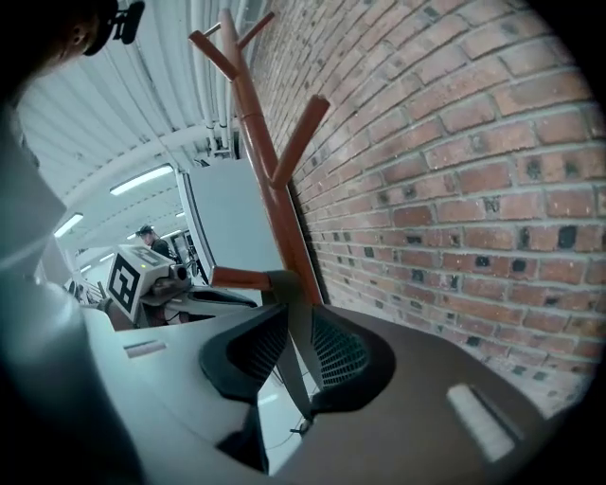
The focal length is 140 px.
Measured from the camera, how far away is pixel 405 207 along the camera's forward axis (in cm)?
31.9

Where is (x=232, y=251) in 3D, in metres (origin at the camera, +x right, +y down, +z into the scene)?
(-0.347, 0.062, 0.653)

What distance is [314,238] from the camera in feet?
2.762

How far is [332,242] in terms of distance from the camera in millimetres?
684

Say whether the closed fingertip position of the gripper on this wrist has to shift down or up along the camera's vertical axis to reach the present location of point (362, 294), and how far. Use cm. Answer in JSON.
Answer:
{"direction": "down", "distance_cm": 20.3}

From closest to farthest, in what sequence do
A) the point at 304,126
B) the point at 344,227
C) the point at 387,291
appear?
the point at 304,126 < the point at 387,291 < the point at 344,227

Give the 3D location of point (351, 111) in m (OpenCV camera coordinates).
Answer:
(0.143, -0.379, 0.327)

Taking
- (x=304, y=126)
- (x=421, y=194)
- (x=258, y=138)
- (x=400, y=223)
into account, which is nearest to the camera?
(x=304, y=126)

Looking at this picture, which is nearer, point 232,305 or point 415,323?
point 232,305

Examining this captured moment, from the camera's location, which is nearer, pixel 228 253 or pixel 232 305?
pixel 232 305

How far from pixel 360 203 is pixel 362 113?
0.276 meters

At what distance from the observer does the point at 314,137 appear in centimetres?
51.6

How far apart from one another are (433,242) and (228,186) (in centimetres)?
81.9

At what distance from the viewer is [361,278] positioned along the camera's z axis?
580 millimetres

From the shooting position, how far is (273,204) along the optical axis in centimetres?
14.8

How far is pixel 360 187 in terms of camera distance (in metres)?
0.429

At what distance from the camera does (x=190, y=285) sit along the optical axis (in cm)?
17.3

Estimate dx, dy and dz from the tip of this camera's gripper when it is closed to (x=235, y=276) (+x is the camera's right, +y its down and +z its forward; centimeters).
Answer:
(-5.5, -1.9, 1.3)

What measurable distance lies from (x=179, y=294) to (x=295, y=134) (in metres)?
0.227

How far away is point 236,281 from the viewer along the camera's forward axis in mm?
119

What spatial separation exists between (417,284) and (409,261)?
76 millimetres

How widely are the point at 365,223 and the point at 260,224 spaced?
1.608 ft

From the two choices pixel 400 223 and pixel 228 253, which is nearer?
pixel 400 223

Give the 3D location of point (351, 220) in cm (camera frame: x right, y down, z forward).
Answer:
(18.2, -7.0, 51.9)

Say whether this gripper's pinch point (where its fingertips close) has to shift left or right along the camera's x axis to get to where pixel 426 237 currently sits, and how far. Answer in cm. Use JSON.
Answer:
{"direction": "right", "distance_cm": 31.4}

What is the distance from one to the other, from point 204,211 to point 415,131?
818 millimetres

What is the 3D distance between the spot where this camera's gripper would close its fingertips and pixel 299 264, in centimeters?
5.6
